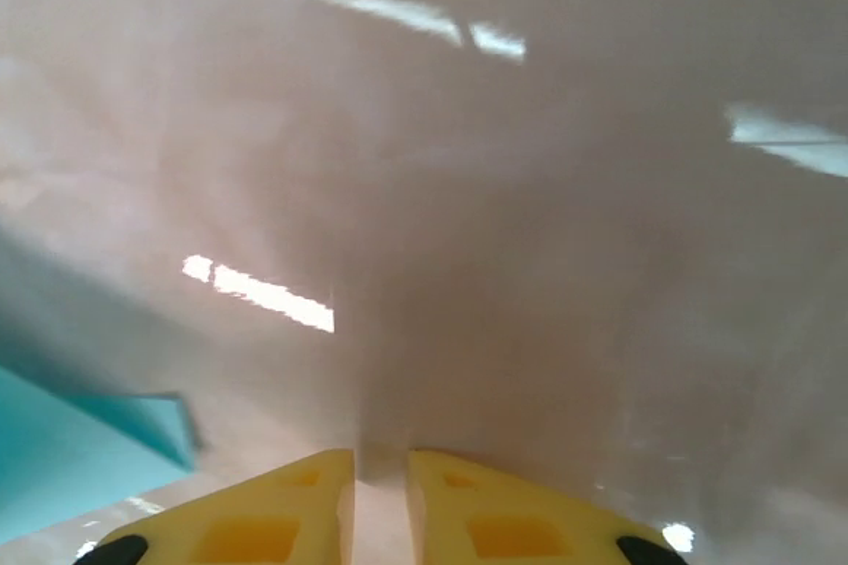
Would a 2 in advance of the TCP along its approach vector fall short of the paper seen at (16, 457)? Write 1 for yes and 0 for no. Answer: 0
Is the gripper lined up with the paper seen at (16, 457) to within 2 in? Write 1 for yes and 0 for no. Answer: 0
